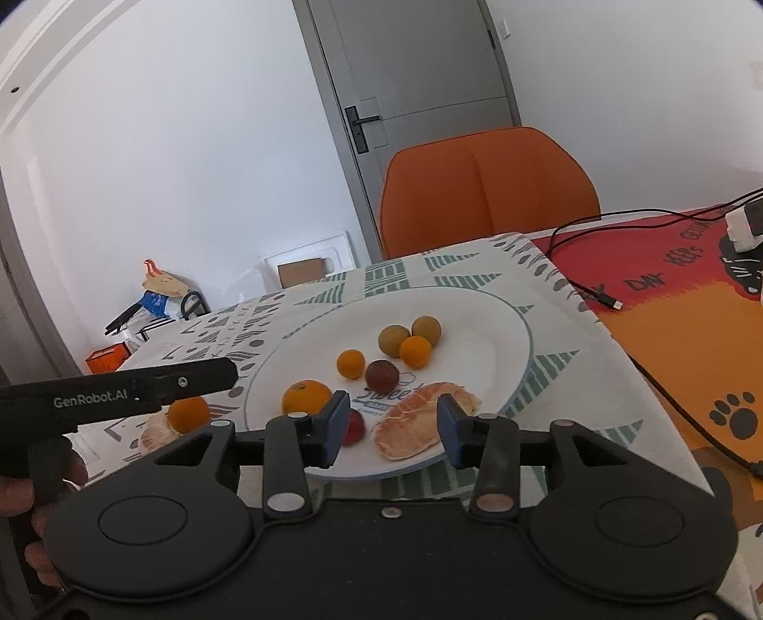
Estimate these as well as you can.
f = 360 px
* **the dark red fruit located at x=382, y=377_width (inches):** 0.9
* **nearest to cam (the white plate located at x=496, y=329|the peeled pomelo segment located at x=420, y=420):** peeled pomelo segment
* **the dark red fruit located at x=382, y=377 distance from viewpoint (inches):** 9.8
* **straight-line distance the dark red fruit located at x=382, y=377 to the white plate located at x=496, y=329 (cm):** 8.9
